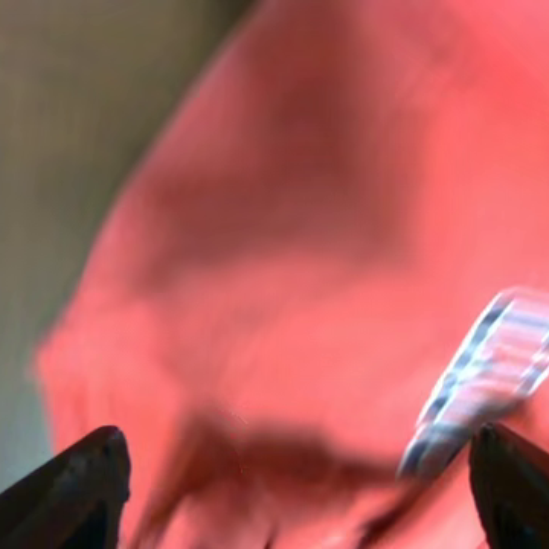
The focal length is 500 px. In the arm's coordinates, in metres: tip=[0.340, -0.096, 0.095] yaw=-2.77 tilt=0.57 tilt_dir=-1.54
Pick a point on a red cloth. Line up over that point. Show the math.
Red cloth: pixel (427, 153)
Going straight down, the gripper lands at: (243, 380)
Offset right in the image ~ 0.080 m
Offset up in the image ~ 0.098 m
Image right, in the arm's axes = (cos(yaw), sin(yaw)) = (cos(-2.77), sin(-2.77)) = (-0.932, -0.363)
Image up, in the arm's axes = (-sin(yaw), cos(yaw)) = (0.363, -0.932)
Move = offset right * image right + offset up * image up = 0.080 * (-0.932, -0.363) + 0.098 * (0.363, -0.932) = (-0.039, -0.120) m
Goal = tip + move = (0.340, -0.096) + (-0.039, -0.120) = (0.301, -0.216) m
Distance to move = sqrt((-0.039)**2 + (-0.120)**2) = 0.126 m
Lined up to begin with (within 0.02 m)? 0.126 >= 0.02, so no
